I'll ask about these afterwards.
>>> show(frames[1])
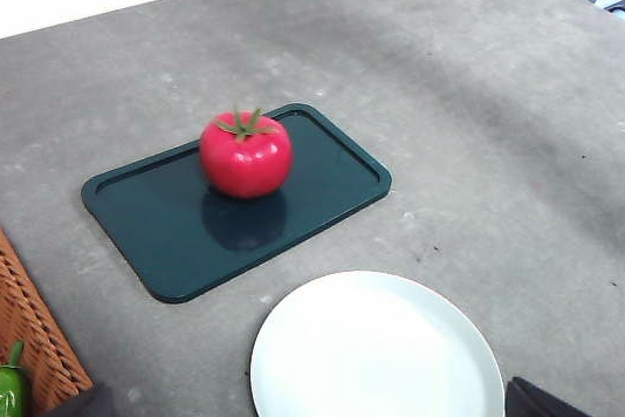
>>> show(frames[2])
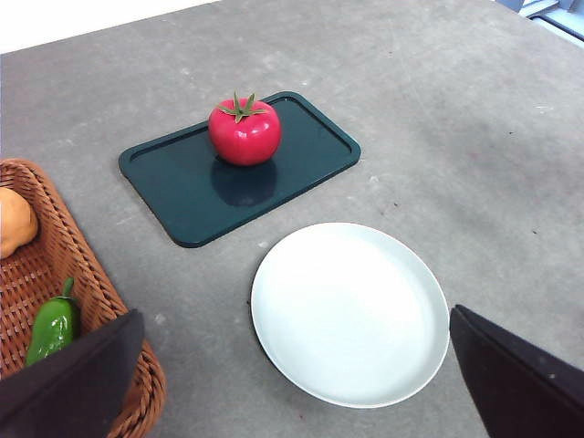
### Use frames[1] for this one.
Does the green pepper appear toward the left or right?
left

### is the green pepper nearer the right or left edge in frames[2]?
left

